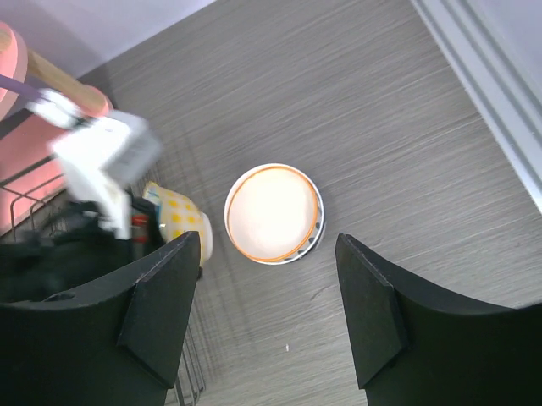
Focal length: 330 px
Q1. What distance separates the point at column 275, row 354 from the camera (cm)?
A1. 44.4

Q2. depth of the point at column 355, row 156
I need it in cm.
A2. 47.1

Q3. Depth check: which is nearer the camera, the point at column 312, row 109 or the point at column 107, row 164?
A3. point at column 107, row 164

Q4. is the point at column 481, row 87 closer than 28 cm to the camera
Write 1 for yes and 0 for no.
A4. 0

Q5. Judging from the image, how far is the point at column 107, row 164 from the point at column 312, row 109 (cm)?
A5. 36.5

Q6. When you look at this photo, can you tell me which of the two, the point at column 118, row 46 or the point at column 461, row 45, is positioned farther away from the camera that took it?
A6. point at column 118, row 46

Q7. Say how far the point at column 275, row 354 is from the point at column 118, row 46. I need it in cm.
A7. 61.3

